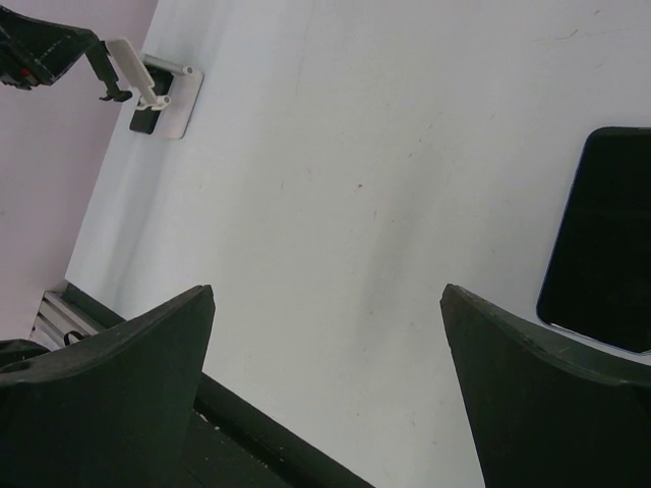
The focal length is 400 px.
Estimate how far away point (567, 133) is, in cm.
29.7
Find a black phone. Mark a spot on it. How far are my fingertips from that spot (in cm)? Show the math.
Where the fingertips would meet: pixel (326, 292), depth ≈ 14.9 cm
Black phone: pixel (595, 295), depth ≈ 26.1 cm
Ahead = object depth - fingertip depth = 26.1 - 14.9 = 11.2 cm
Right of the fingertips ≈ 17.7 cm
Down from the fingertips ≈ 1.5 cm
Total distance = √(ahead² + right² + down²) = √(11.2² + 17.7² + 1.5²) = 21.0 cm
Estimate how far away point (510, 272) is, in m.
0.30
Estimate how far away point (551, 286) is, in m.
0.28
